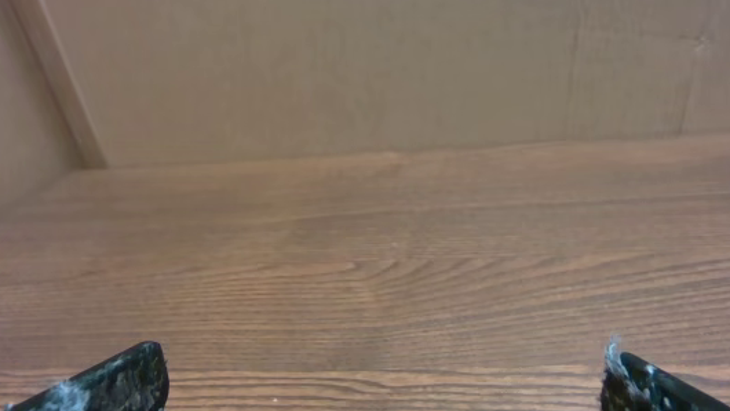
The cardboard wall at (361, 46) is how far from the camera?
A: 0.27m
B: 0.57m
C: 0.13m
B
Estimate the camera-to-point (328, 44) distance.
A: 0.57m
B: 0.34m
A
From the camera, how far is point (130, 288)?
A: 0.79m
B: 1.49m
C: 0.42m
C
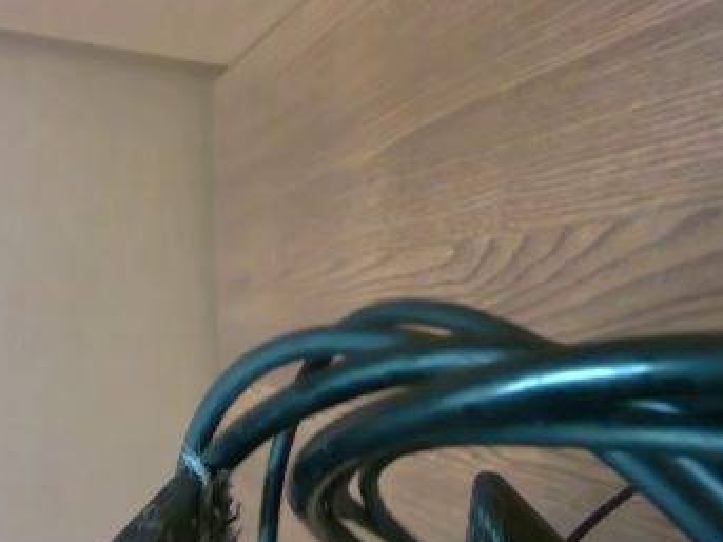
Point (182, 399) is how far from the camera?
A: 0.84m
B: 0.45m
A
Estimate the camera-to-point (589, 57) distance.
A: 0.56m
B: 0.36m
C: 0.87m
B
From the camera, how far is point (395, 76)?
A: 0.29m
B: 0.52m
B
